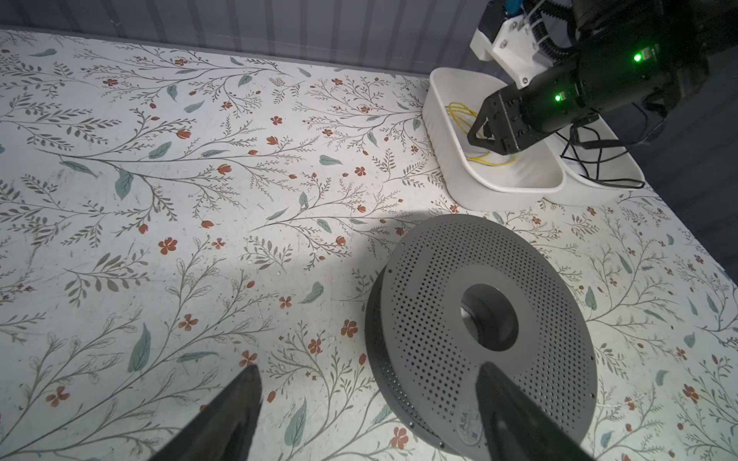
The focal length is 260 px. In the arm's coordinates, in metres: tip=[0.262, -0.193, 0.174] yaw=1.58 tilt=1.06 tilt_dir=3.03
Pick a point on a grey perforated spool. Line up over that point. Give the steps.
Grey perforated spool: pixel (457, 252)
Where the gripper would land: (327, 400)
Error right in the image ≈ 0.110 m
Error up in the image ≈ 0.113 m
Image right, in the arm's axes = (cos(yaw), sin(yaw)) = (cos(1.58), sin(1.58)) = (-0.009, 1.000)
Image up, in the arm's axes = (-sin(yaw), cos(yaw)) = (-1.000, -0.009)
Move = error right × image right + error up × image up = 0.110 × (-0.009, 1.000) + 0.113 × (-1.000, -0.009) = (-0.114, 0.109) m
New position = tip + move = (0.262, -0.193) + (-0.114, 0.109) = (0.148, -0.084) m
Distance to move = √((-0.114)² + 0.109²) = 0.158 m
Lined up to begin with (within 0.02 m)? 0.158 ≥ 0.02, so no
